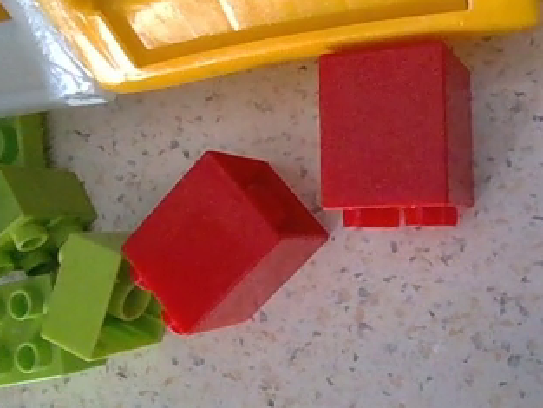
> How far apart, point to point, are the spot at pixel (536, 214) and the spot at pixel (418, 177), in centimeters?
4.0
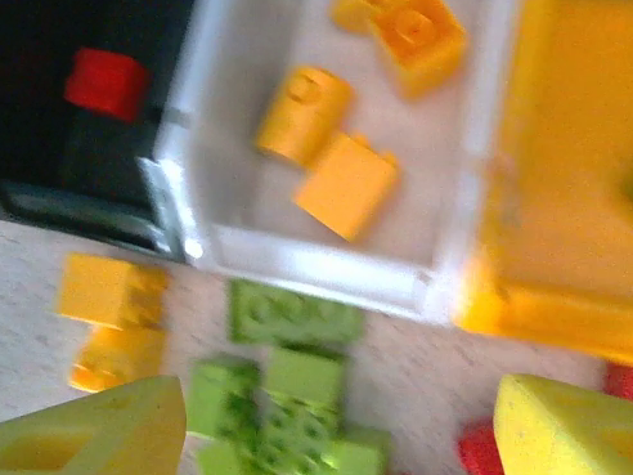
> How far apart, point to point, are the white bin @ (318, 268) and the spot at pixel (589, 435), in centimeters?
15.1
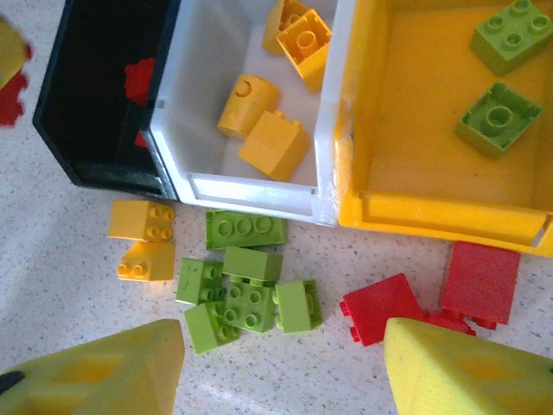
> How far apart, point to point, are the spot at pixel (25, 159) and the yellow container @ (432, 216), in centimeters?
42.6
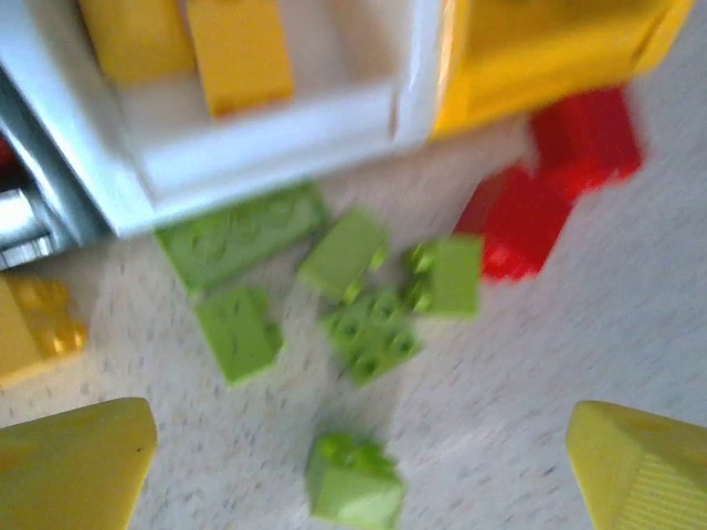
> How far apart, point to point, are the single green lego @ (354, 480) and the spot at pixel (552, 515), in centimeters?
11.6
